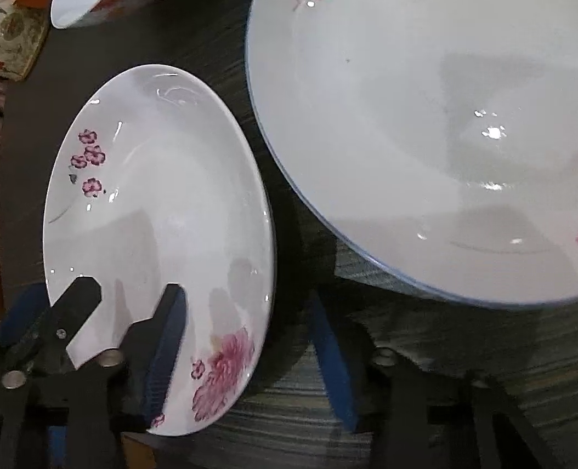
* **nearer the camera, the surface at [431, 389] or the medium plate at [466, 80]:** the surface at [431, 389]
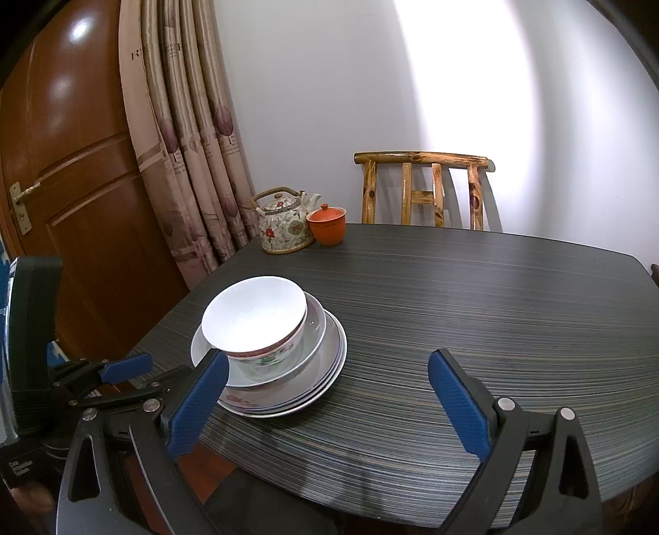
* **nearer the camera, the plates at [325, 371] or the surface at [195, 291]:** the plates at [325, 371]
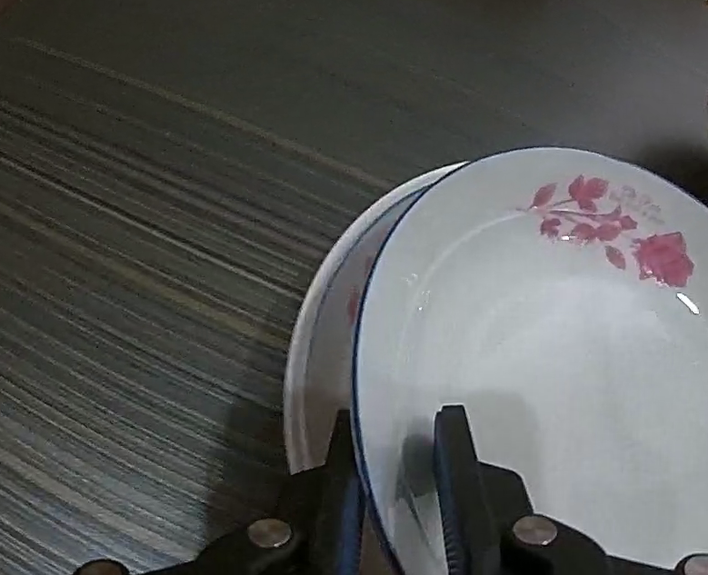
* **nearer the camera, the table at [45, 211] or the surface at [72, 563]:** the surface at [72, 563]
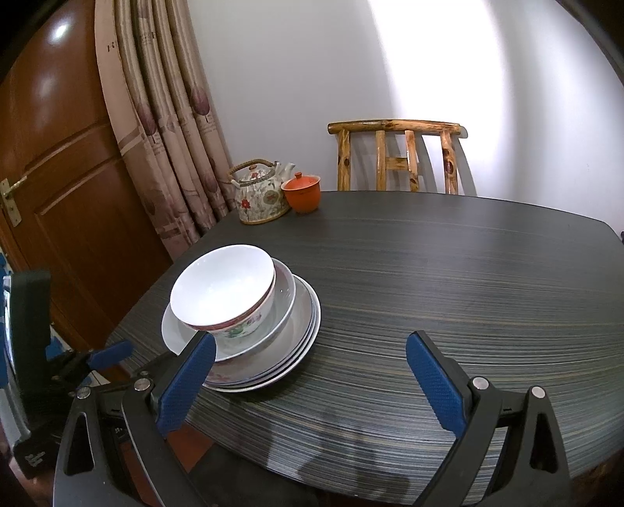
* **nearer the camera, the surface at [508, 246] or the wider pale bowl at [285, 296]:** the wider pale bowl at [285, 296]
